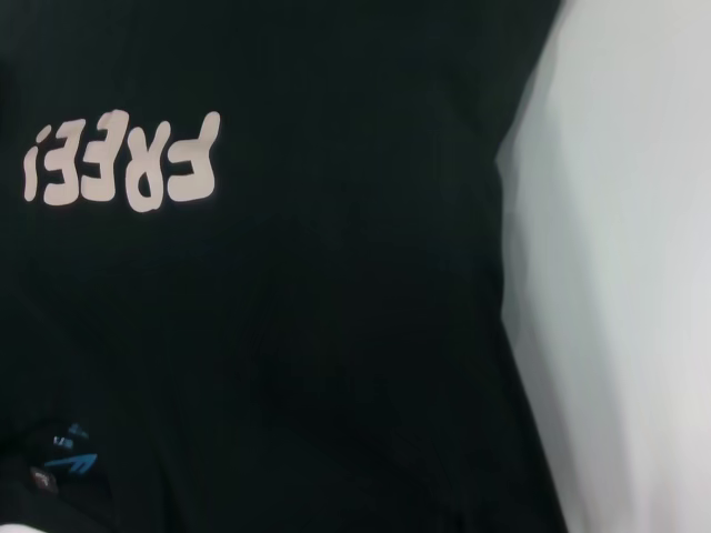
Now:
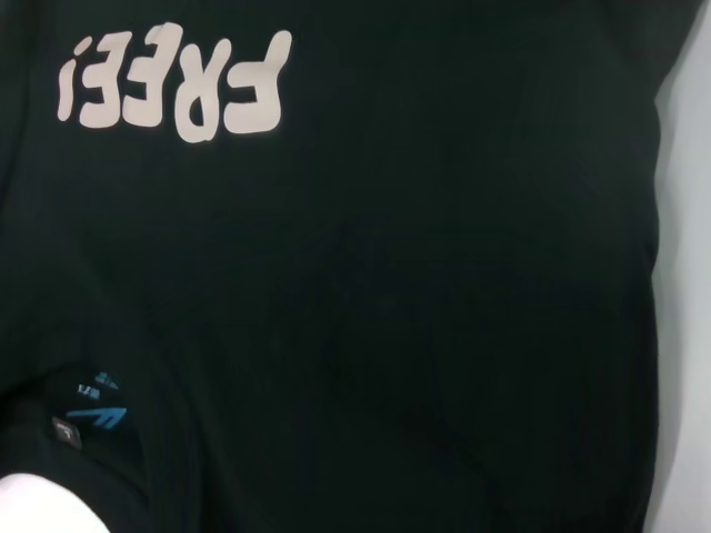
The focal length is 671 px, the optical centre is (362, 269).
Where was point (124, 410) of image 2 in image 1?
[95, 456]
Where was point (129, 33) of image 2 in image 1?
[83, 121]
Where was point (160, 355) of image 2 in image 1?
[123, 403]
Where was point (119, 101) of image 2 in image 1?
[77, 180]
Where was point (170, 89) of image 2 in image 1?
[120, 167]
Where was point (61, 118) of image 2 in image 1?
[28, 198]
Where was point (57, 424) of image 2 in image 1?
[35, 474]
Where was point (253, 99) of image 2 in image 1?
[191, 171]
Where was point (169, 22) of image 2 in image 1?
[117, 109]
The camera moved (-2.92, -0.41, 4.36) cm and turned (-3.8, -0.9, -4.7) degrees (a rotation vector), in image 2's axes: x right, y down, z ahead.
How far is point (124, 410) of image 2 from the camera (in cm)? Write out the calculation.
In image 1: (95, 456)
Lens distortion: small
Corrected for the turn = (95, 456) rotated by (3.8, 0.9, 4.7) degrees = (99, 386)
Disparity in x = 99 - 124 = -25 px
Pixels from centre = 99 - 362 = -263 px
Depth = (focal length * move right - pixels from centre * move ahead) / disparity = (671 * (-2.92) - (-263) * 4.36) / (-25) = (-1959.32 - (-1146.68)) / (-25) = -812.64 / (-25) = 32.5 cm
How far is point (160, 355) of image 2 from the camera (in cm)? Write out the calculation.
In image 1: (123, 403)
Lens distortion: small
Corrected for the turn = (123, 403) rotated by (3.8, 0.9, 4.7) degrees = (129, 338)
Disparity in x = 129 - 160 = -31 px
Pixels from centre = 129 - 362 = -233 px
Depth = (focal length * move right - pixels from centre * move ahead) / disparity = (671 * (-2.92) - (-233) * 4.36) / (-31) = (-1959.32 - (-1015.88)) / (-31) = -943.44 / (-31) = 30.4 cm
